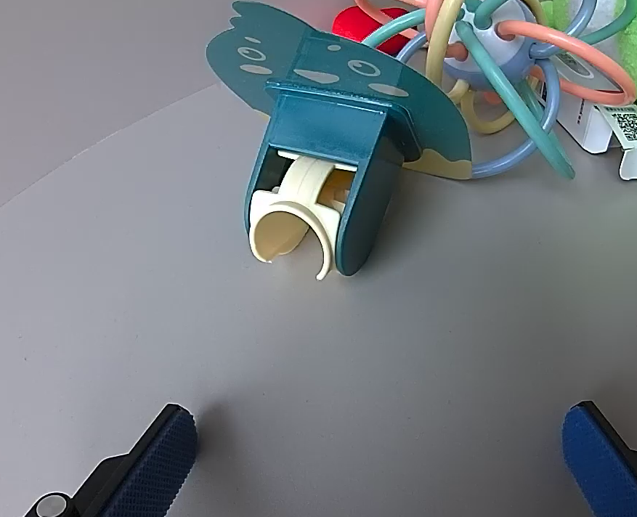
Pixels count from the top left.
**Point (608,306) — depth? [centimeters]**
about 13.2 centimeters

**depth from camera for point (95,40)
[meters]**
about 0.196 meters

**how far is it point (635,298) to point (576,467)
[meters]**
about 0.075 meters

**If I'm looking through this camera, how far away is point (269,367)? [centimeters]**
about 13.4 centimeters

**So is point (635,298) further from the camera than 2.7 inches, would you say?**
yes

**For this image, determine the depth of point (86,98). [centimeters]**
about 21.3 centimeters

